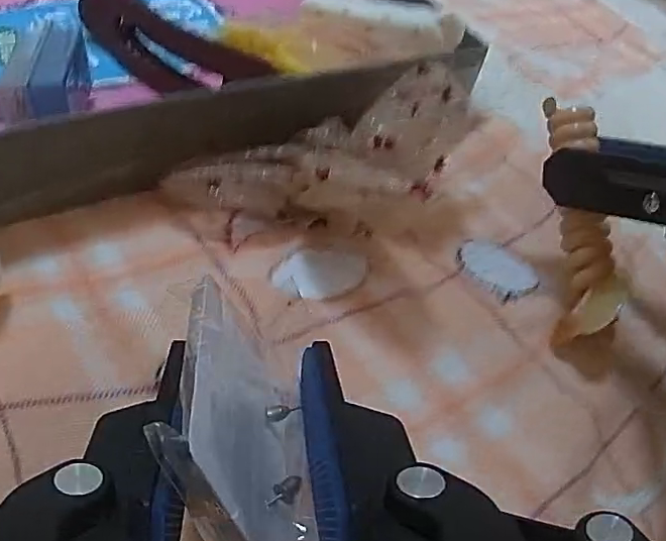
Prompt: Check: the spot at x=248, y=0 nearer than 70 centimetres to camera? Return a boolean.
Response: True

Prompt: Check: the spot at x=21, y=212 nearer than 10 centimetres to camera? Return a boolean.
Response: False

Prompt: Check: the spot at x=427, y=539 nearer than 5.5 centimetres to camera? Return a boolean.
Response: False

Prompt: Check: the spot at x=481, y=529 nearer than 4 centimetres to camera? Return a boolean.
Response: False

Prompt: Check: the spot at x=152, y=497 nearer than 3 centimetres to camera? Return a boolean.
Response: False

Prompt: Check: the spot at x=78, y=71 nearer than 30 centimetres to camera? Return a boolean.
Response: True

